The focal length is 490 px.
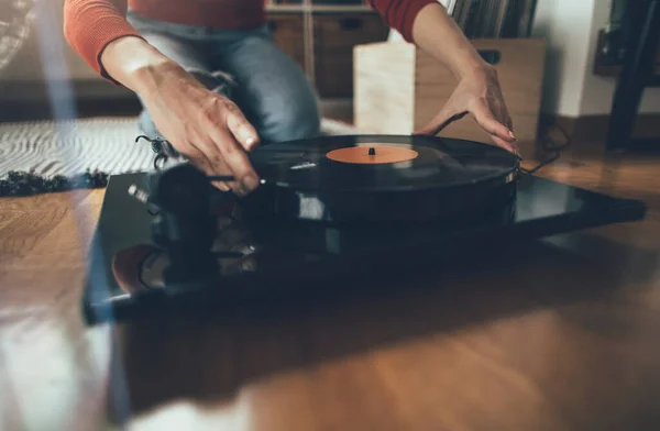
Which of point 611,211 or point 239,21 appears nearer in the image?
point 611,211

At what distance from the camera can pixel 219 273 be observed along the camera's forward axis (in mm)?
372

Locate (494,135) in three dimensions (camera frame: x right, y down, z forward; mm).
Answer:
(230, -111, 690)

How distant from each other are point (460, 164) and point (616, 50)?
3.45ft

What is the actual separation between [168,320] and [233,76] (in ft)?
3.18

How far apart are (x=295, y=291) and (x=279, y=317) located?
0.15ft

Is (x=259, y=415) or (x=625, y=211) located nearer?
(x=259, y=415)

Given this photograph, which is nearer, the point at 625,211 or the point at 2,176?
the point at 625,211

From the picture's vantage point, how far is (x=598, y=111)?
5.02 feet

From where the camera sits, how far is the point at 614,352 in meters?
0.38

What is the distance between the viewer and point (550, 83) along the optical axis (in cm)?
162

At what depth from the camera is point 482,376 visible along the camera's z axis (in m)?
0.36

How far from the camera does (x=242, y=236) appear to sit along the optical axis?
448 mm

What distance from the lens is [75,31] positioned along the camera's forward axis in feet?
2.34

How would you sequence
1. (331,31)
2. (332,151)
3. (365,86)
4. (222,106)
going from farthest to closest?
1. (331,31)
2. (365,86)
3. (332,151)
4. (222,106)

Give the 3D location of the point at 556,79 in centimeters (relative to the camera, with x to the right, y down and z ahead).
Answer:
(73, -44, 160)

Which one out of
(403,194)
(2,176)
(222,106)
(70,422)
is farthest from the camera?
(2,176)

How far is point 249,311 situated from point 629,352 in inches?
12.4

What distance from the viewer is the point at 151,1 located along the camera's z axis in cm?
120

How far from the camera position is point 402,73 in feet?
4.85

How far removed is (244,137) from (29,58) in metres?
2.11

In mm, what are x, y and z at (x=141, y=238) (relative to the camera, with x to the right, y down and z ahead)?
(-175, 21, 458)

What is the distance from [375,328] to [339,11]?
9.66ft
